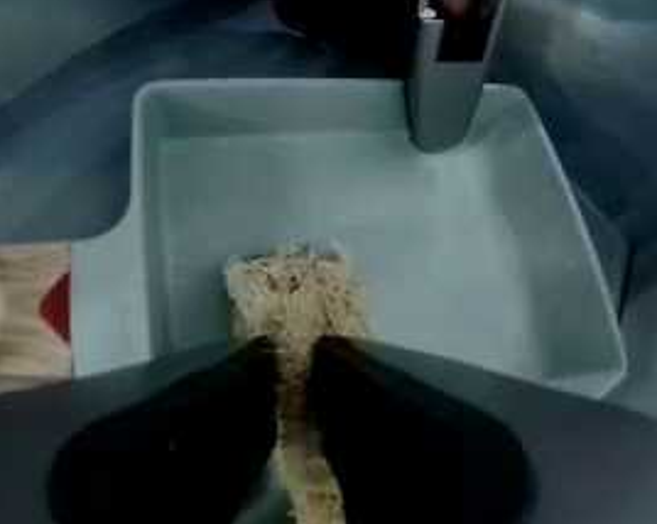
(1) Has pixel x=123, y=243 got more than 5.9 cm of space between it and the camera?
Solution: Yes
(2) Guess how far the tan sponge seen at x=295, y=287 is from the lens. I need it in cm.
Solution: About 13.0 cm
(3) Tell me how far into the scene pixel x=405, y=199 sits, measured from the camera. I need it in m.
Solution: About 0.183 m
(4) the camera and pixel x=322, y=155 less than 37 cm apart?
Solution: Yes
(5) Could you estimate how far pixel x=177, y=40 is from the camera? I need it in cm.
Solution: About 16.4 cm
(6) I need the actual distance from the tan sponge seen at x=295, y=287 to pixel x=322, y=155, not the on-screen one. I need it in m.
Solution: About 0.075 m
